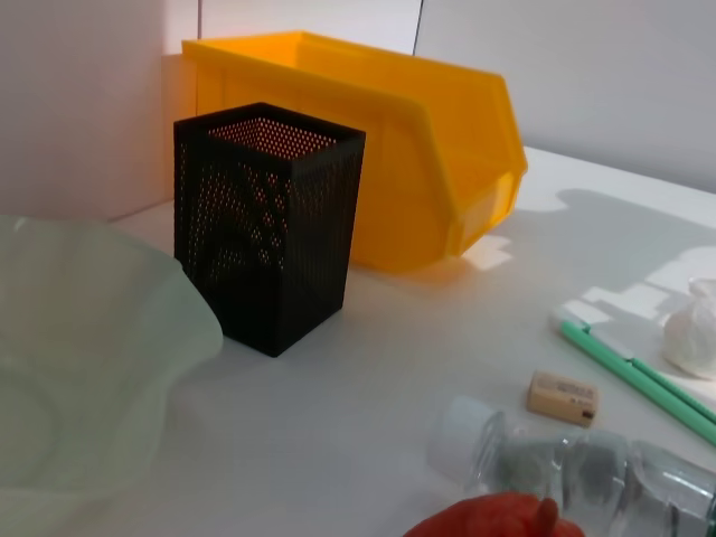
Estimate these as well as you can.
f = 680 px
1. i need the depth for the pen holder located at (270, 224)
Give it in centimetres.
That's 32.9 centimetres.
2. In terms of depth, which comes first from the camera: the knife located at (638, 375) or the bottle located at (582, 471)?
The bottle sits closer.
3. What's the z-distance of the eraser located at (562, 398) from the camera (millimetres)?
Roughly 337 millimetres from the viewpoint.
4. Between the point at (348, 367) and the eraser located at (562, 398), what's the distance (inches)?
~4.2 inches
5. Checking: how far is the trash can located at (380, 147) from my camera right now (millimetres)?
Roughly 417 millimetres.
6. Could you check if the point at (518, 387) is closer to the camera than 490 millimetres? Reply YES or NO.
YES
